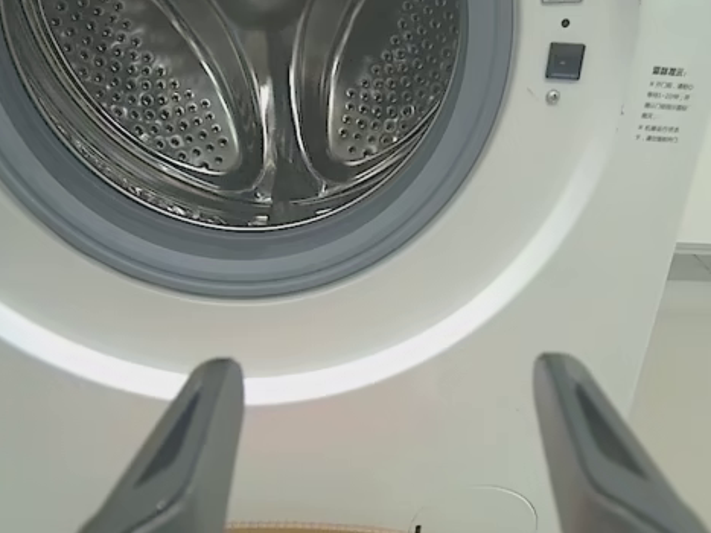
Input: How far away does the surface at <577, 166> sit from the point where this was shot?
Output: roughly 0.475 m
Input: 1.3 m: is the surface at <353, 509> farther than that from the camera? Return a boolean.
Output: false
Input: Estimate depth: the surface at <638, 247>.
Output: roughly 0.501 m
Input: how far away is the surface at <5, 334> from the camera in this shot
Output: roughly 0.500 m
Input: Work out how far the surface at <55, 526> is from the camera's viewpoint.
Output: roughly 0.582 m
